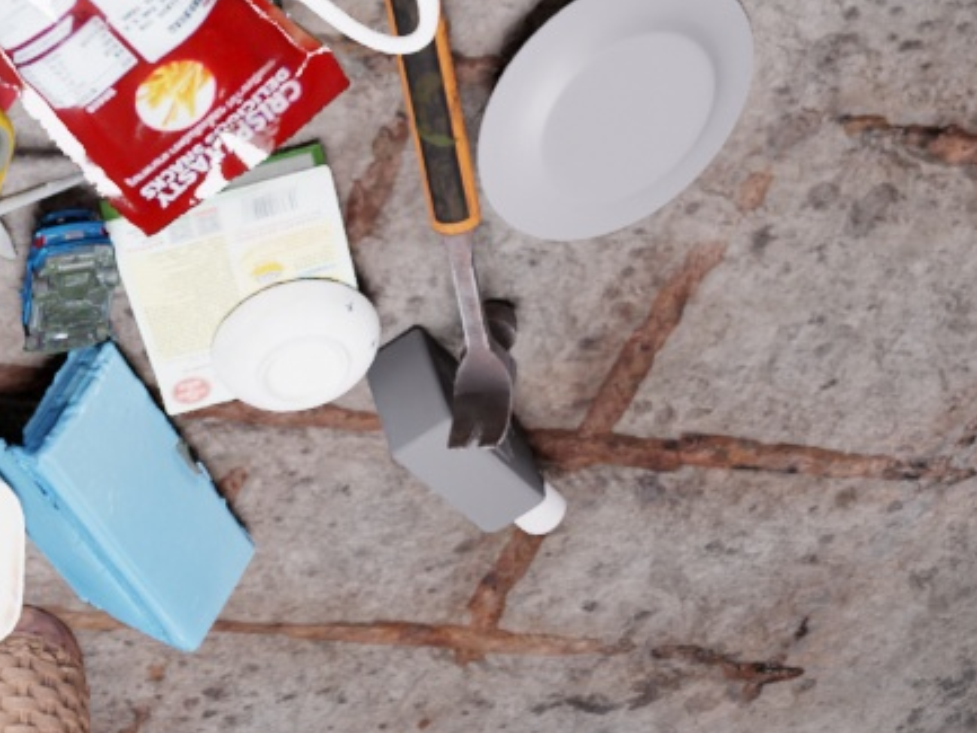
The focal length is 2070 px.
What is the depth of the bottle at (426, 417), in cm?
132.3
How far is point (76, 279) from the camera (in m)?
1.159
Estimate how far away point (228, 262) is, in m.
1.210
